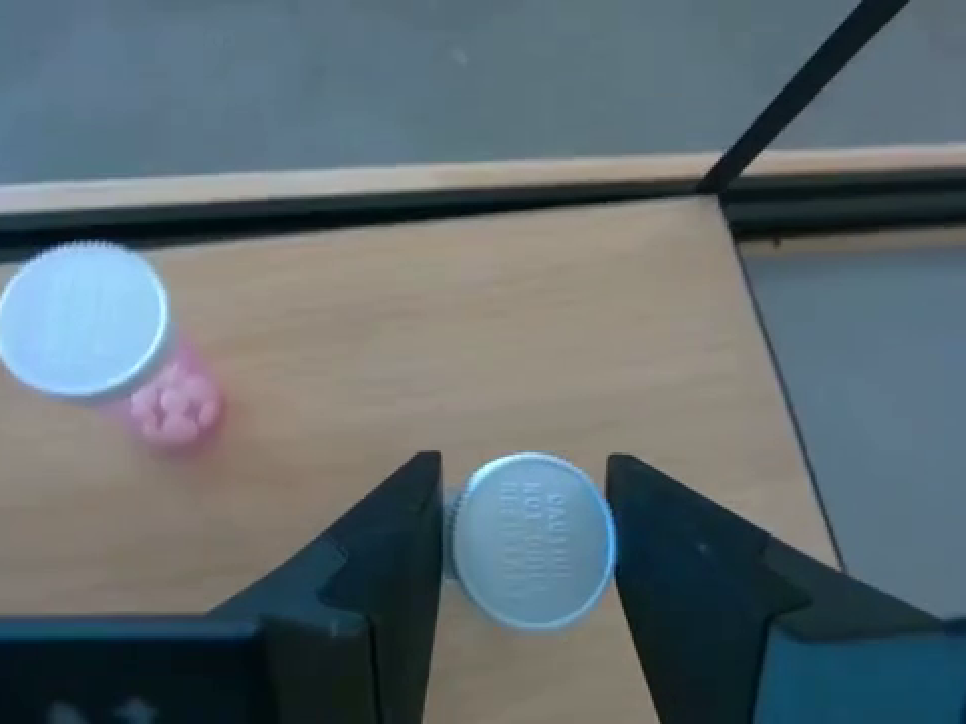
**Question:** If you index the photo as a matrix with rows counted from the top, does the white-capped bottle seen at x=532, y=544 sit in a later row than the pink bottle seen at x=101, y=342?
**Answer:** yes

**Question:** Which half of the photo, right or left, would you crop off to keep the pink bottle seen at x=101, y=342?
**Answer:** right

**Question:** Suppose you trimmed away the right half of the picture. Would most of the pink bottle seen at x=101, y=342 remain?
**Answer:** yes

